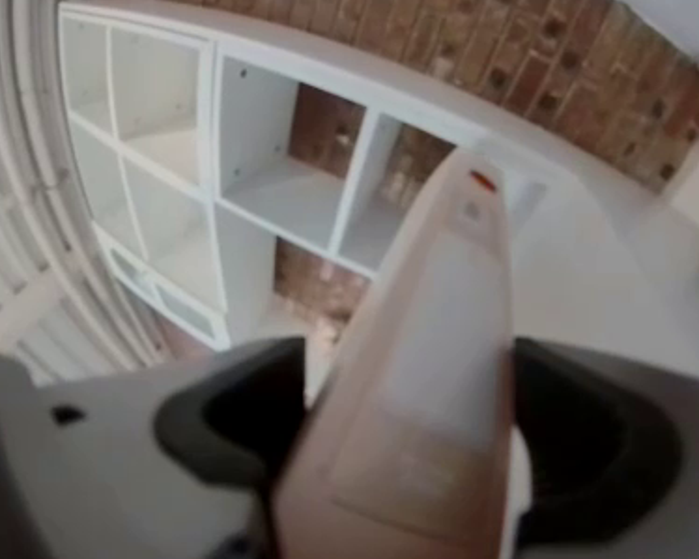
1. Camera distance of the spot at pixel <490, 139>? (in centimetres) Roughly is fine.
It's about 25 cm away.
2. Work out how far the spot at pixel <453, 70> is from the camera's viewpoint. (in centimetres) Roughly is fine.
Close to 43 cm.
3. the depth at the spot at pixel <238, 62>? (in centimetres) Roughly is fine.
The camera is 32 cm from the spot at pixel <238, 62>.
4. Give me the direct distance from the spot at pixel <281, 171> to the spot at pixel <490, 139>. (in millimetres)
It's about 454 mm.
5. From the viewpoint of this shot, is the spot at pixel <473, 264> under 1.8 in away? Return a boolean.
False
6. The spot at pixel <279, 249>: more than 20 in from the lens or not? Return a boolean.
True
